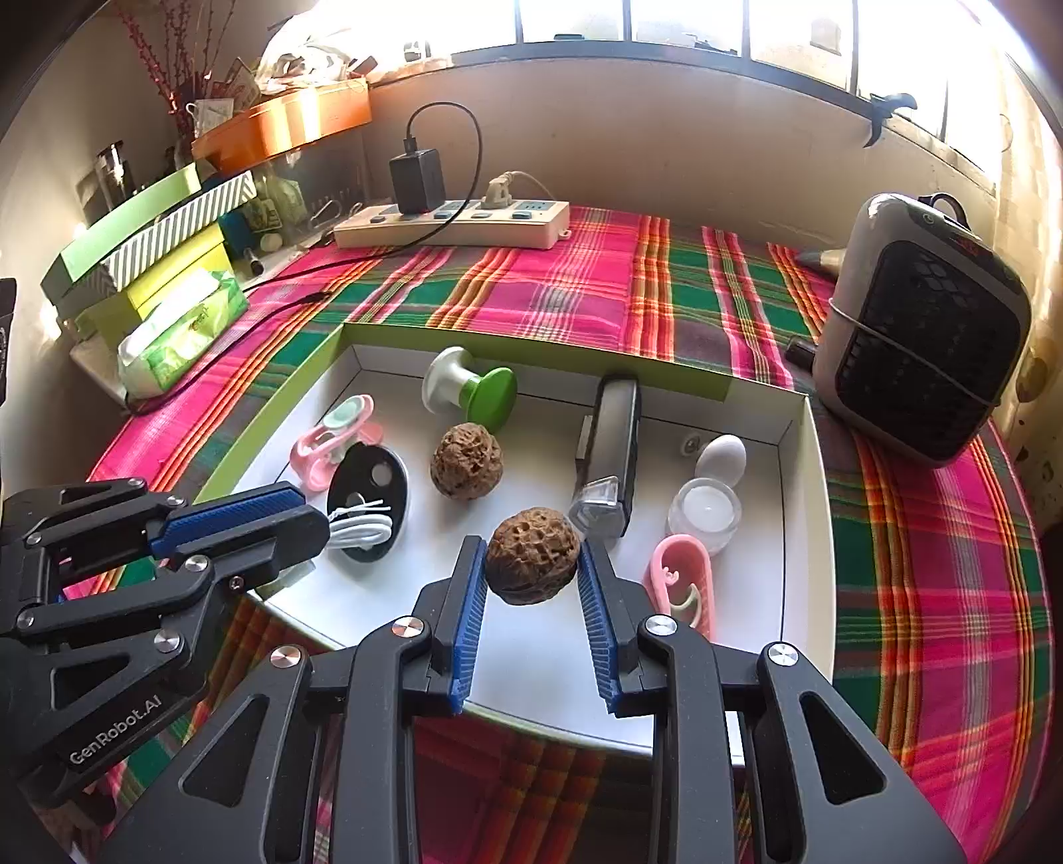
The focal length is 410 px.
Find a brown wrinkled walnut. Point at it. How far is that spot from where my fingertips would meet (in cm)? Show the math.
Where the fingertips would meet: at (531, 558), depth: about 12.9 cm
Brown wrinkled walnut: at (533, 550), depth: about 10.7 cm
Forward = object depth - fingertip depth = 10.7 - 12.9 = -2.2 cm
Right of the fingertips: about 0.0 cm
Down from the fingertips: about -0.9 cm
Straight-line distance = sqrt(forward^2 + right^2 + down^2) = sqrt((-2.2)^2 + 0.0^2 + (-0.9)^2) = 2.4 cm
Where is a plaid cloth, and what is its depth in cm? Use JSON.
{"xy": [736, 298], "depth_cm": 27.2}
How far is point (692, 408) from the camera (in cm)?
17.6
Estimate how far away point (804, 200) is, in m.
0.342
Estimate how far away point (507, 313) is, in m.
0.259
